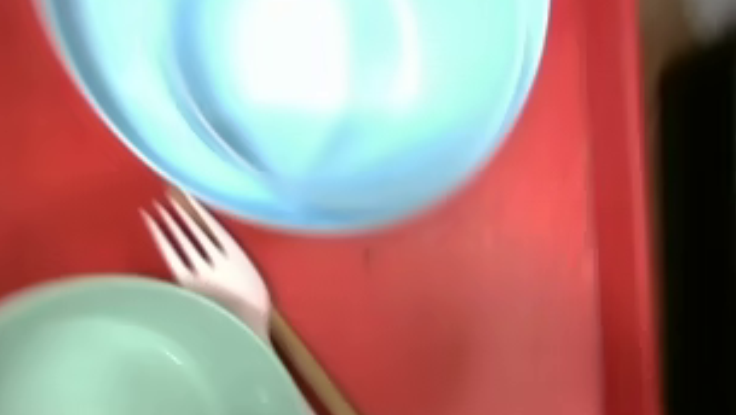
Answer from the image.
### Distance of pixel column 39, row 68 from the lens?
Looks like 0.241 m.

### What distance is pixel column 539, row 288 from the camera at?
0.325 m from the camera.

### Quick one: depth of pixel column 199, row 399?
It's 0.249 m away.

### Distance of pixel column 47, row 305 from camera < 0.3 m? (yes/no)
yes

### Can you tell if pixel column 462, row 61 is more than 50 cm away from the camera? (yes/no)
no

